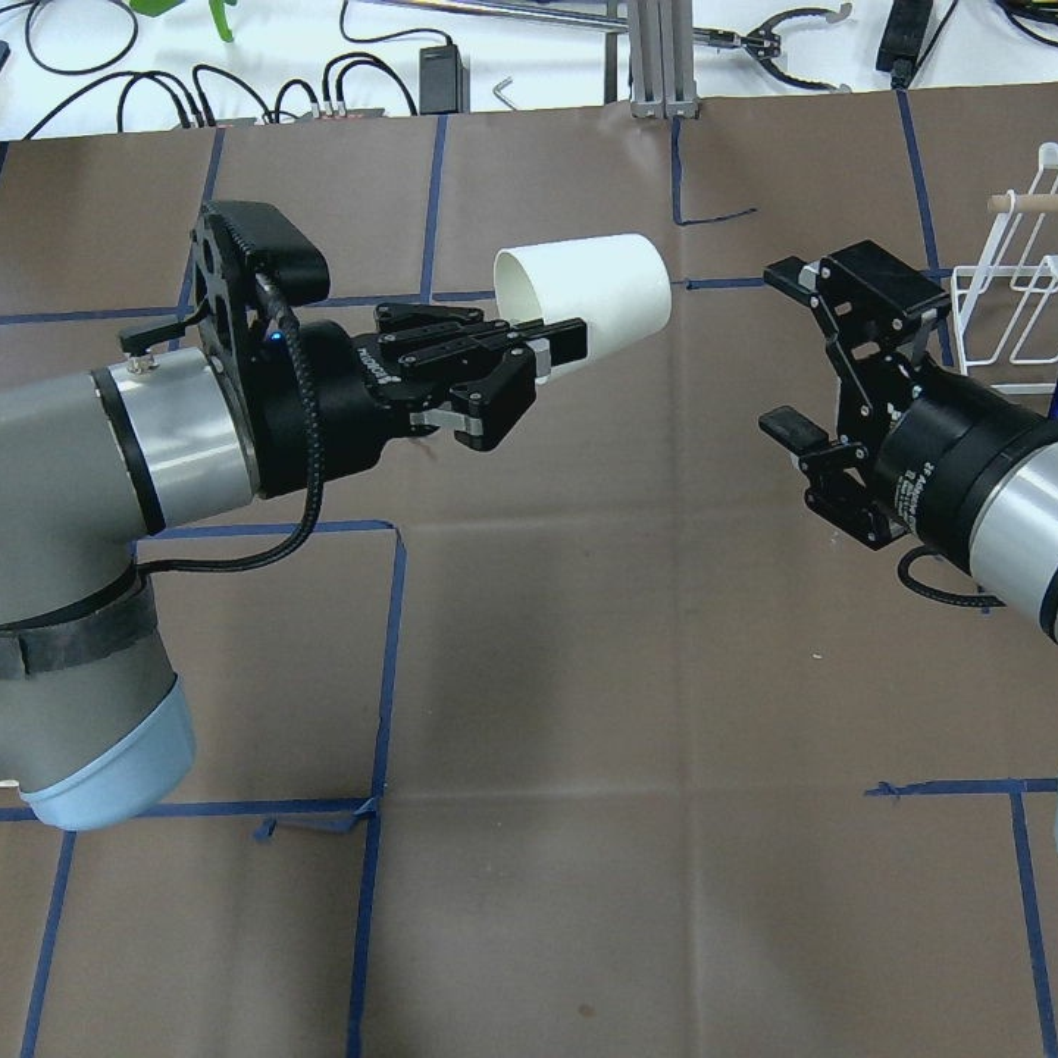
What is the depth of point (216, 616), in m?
0.87
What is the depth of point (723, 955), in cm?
73.7
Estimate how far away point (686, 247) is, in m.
1.00
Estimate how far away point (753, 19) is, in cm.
123.1
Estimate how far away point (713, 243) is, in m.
1.00
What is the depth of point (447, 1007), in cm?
73.6
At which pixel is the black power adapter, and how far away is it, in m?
(441, 72), 1.214 m
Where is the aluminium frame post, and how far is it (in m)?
(661, 80), 1.026 m
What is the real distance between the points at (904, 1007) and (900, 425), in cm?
46.9
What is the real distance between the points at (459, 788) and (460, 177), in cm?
61.7
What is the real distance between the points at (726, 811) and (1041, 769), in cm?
24.0
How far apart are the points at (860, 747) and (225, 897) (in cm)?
49.4
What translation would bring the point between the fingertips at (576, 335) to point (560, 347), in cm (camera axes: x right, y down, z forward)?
-0.7, 1.0, -2.0
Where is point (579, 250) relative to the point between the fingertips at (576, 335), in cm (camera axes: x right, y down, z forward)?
0.0, -5.3, 2.3
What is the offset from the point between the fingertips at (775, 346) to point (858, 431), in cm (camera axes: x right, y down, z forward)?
3.5, 5.1, -5.3
